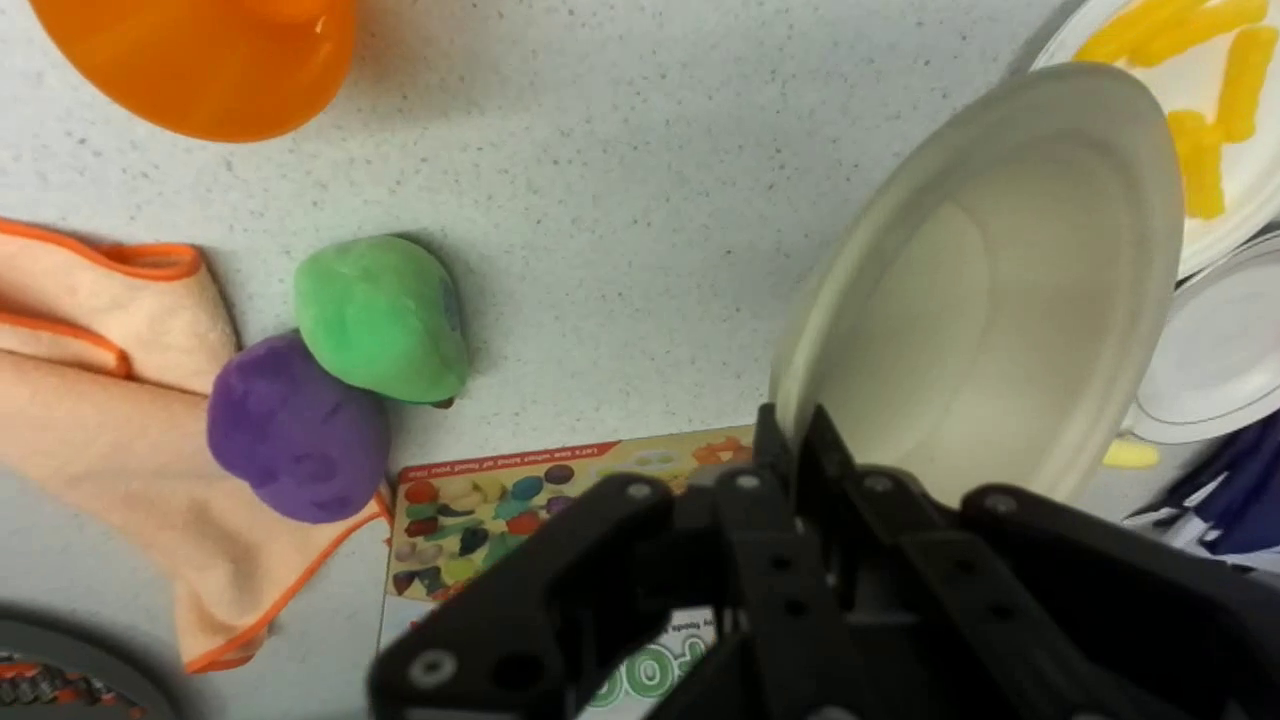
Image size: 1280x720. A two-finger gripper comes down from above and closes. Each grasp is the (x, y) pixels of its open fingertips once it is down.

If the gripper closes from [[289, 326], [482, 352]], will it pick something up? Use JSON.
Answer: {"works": true}

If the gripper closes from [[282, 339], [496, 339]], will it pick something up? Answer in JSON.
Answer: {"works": true}

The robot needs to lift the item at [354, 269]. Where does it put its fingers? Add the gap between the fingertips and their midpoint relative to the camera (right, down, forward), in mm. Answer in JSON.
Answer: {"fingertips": [[280, 341], [494, 311]], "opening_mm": 90, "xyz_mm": [-109, -15, 314]}

